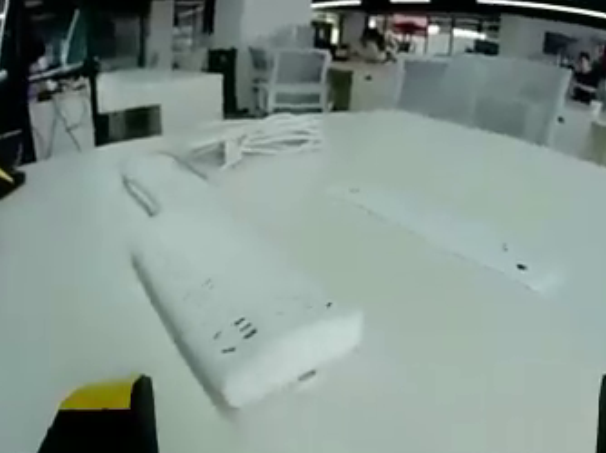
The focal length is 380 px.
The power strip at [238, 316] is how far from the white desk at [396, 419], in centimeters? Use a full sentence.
The estimated distance from the power strip at [238, 316] to the white desk at [396, 419] is 10.1 cm.
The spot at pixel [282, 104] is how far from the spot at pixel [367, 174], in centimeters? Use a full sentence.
The estimated distance from the spot at pixel [282, 104] to the spot at pixel [367, 174] is 275.0 cm.
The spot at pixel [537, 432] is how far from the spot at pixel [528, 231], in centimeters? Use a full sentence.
The estimated distance from the spot at pixel [537, 432] to the spot at pixel [528, 231] is 26.5 cm.
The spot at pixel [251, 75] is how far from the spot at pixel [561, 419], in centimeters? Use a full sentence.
The estimated distance from the spot at pixel [251, 75] to the spot at pixel [561, 419] is 436.5 cm.
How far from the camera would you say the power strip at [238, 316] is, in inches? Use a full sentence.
The range from the camera to the power strip at [238, 316] is 8.3 in.
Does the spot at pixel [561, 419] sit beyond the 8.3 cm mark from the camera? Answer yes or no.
Yes
